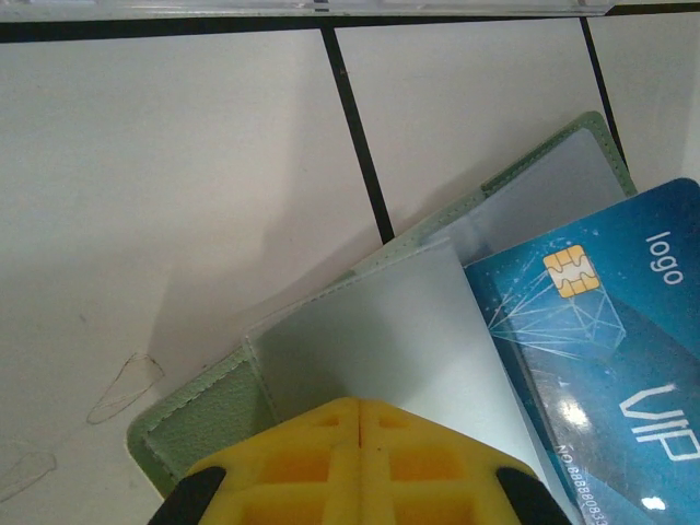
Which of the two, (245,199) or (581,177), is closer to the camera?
(245,199)

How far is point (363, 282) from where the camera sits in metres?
0.102

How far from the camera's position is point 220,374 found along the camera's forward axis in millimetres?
88

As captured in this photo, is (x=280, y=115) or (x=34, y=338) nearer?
(x=34, y=338)

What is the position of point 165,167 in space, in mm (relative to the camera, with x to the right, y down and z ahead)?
(-38, -20, 89)

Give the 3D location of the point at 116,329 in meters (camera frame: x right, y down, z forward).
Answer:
(-0.045, 0.013, 0.083)

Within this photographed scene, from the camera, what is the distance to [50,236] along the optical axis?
0.080 m

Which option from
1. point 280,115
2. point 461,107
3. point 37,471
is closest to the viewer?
point 37,471

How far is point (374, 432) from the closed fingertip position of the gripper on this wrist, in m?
0.019

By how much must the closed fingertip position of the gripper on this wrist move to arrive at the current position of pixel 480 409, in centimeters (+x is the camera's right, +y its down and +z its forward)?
(3.0, 0.0, 0.7)

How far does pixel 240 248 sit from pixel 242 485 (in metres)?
0.049

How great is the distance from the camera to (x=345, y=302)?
0.099m

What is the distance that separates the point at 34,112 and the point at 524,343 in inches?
4.51

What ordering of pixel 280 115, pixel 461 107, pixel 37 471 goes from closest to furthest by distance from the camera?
pixel 37 471 < pixel 280 115 < pixel 461 107

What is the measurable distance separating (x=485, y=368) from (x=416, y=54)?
0.085 metres

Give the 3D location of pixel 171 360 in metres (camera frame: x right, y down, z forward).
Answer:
(-0.035, 0.019, 0.086)

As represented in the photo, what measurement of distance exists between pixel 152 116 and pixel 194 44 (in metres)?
0.019

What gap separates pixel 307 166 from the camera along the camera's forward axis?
10.2 centimetres

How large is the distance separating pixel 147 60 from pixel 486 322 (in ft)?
0.314

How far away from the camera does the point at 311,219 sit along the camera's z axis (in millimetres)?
101

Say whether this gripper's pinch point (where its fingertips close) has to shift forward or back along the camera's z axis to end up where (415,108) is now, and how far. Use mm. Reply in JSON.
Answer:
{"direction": "forward", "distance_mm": 22}

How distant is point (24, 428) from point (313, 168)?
7.6 cm

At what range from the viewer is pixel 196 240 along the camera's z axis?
3.56 inches

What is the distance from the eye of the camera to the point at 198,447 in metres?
0.086

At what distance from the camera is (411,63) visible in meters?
0.117

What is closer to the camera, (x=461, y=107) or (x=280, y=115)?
(x=280, y=115)

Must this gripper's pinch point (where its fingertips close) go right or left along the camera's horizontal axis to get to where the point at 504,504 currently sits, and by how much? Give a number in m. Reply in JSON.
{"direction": "right", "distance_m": 0.019}
